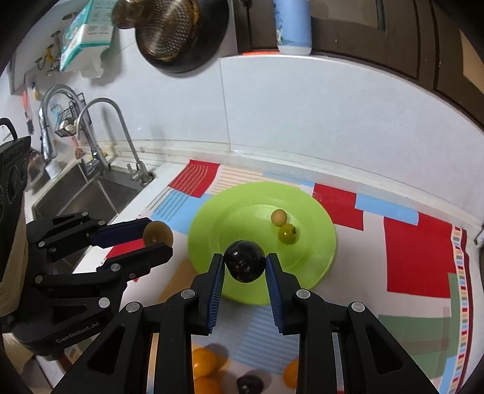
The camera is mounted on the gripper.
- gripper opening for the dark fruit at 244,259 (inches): 1.0
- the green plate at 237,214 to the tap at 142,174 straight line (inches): 11.4
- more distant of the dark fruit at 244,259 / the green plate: green plate
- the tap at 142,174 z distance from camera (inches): 16.5
